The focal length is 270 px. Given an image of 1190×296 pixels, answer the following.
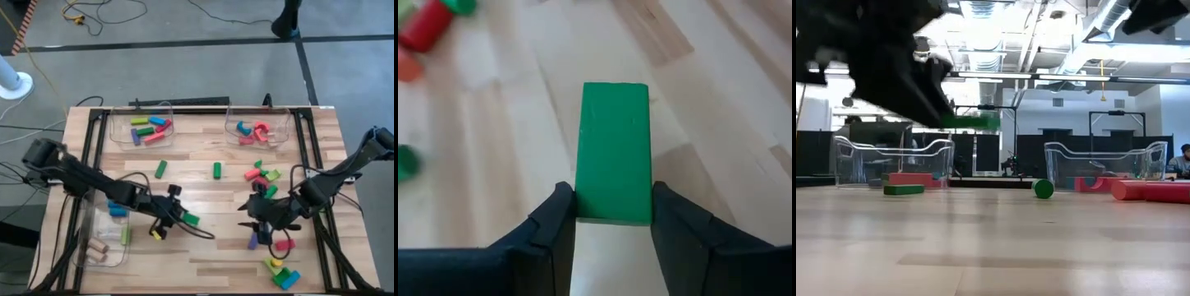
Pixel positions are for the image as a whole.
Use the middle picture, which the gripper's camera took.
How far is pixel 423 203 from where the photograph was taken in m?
0.226

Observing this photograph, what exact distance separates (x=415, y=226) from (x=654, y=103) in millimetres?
225

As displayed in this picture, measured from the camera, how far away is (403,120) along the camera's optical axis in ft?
0.895

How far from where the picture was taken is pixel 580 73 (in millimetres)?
247

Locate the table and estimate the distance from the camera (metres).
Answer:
(715, 98), 0.208 metres

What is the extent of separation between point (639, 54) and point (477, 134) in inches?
6.55

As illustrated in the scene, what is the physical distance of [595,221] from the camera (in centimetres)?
10.0

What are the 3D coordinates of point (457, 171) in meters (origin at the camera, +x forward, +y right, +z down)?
(0.232, -0.123, 0.021)

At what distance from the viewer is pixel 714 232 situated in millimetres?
66

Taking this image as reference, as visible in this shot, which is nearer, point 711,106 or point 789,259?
point 789,259

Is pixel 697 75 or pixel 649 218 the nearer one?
pixel 649 218

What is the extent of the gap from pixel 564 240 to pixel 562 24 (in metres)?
0.258

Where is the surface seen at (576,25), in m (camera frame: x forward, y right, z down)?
(0.274, -0.019, -0.126)

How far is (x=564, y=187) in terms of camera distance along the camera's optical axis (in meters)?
0.100

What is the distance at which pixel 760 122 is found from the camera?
0.193 metres

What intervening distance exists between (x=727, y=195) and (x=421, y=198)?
0.247 meters

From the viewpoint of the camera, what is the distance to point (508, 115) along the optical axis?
24.5cm
